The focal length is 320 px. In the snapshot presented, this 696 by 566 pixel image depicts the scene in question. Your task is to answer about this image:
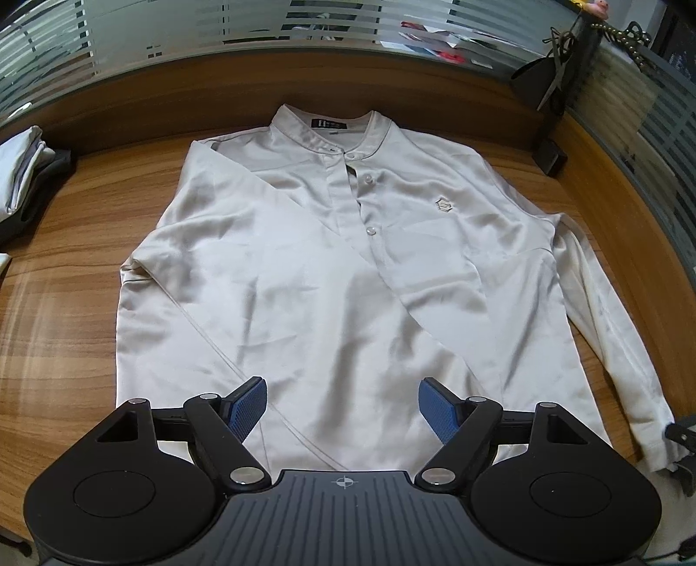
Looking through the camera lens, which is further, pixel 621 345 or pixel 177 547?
pixel 621 345

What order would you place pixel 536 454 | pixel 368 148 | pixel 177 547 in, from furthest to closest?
pixel 368 148
pixel 536 454
pixel 177 547

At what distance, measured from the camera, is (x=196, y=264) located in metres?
0.307

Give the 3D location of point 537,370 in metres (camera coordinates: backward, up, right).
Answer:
(-0.297, -0.077, 0.200)

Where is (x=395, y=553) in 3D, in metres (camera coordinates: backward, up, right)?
(-0.039, -0.040, 0.007)

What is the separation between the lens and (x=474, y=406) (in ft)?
0.310

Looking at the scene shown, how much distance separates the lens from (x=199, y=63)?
0.341m

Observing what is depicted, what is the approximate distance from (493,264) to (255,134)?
1.240 feet

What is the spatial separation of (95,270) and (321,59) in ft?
1.341

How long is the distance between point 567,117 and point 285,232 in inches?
21.96

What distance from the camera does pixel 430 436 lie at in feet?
0.825

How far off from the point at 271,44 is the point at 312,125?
150mm

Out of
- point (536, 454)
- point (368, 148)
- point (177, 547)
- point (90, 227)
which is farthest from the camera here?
point (368, 148)

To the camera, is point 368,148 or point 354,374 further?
point 368,148

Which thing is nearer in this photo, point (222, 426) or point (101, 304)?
point (222, 426)

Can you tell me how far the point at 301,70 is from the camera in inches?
15.28

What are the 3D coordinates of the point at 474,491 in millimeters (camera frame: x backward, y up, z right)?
(-52, -38, 25)

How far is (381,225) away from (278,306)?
0.507ft

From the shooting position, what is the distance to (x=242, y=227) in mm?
337

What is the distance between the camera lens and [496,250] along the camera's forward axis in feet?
1.219

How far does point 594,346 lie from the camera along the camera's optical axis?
1.029 feet

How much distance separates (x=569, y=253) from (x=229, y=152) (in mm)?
498

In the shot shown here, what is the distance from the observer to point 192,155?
0.376 m
